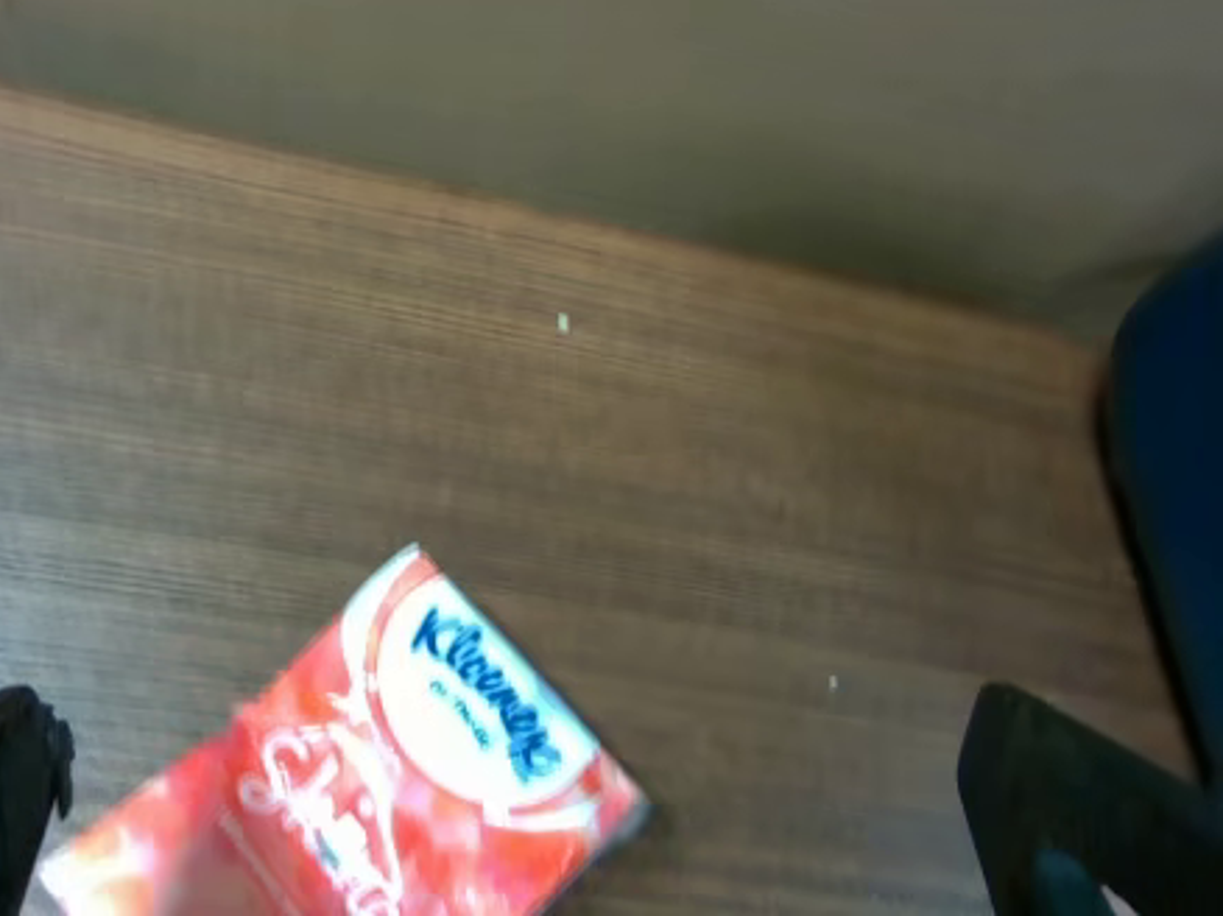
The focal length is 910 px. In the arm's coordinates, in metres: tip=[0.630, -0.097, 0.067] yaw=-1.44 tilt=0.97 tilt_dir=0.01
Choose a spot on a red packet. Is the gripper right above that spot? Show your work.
Red packet: pixel (409, 791)
Where the gripper would land: (455, 784)
Offset right in the image ≈ -0.006 m
Offset up in the image ≈ -0.001 m
Image right, in the arm's axes = (cos(yaw), sin(yaw)) = (cos(-1.44), sin(-1.44)) = (0.130, -0.991)
Image up, in the arm's axes = (-sin(yaw), cos(yaw)) = (0.991, 0.130)
Move = offset right · image right + offset up · image up = -0.006 · (0.130, -0.991) + (-0.001) · (0.991, 0.130) = (-0.002, 0.006) m
Target = tip + move = (0.630, -0.097) + (-0.002, 0.006) = (0.628, -0.091) m
Length of the move = √((-0.002)² + 0.006²) = 0.006 m
Lined up (within 0.02 m)? 0.006 < 0.02, so yes
